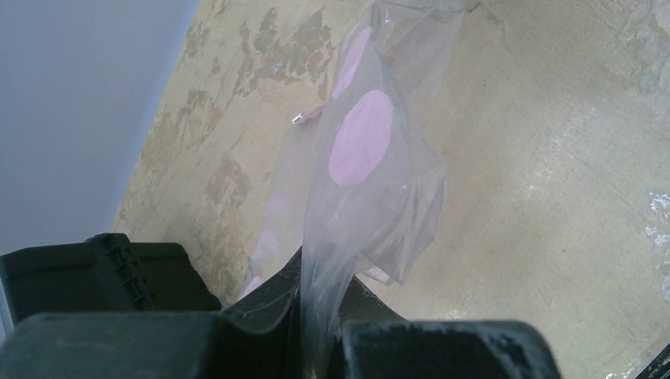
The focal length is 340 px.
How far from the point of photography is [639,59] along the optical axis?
246mm

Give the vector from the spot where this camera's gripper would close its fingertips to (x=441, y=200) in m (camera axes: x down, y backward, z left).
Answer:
(-0.016, -0.163, -0.100)

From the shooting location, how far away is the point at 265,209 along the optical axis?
1.435 ft

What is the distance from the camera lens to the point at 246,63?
0.483 m

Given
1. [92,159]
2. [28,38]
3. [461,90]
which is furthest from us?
[92,159]

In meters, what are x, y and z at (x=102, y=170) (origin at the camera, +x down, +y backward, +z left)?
(-0.037, -0.629, 0.442)

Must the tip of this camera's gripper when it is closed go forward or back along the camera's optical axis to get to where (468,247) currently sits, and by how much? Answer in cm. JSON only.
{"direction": "forward", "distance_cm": 15.3}

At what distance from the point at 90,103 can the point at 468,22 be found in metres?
0.583

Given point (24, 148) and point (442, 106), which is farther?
point (24, 148)

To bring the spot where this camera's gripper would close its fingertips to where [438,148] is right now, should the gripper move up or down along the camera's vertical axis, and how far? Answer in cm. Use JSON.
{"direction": "up", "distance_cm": 6.5}

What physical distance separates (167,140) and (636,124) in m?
0.611

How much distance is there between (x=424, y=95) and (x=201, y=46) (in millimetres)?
398

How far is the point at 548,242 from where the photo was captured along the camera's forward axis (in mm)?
269

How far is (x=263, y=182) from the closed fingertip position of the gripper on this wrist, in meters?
0.314

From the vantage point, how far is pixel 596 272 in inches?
9.86

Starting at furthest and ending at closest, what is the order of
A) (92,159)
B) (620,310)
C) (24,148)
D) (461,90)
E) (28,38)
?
(92,159) > (24,148) > (28,38) > (461,90) > (620,310)

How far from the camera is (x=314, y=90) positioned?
1.349 ft

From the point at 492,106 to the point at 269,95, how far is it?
11.03 inches

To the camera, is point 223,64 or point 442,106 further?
point 223,64

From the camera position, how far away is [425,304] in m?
0.319

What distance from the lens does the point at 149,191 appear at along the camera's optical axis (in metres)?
0.600

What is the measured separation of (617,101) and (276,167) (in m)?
0.340

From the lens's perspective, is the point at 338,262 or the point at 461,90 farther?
the point at 461,90

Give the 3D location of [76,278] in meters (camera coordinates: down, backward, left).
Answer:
(0.099, -0.381, 0.297)

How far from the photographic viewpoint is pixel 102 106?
22.40 inches

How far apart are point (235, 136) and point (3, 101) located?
0.337 m

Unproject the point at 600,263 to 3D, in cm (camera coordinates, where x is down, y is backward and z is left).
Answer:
(5.4, -25.0, -19.4)
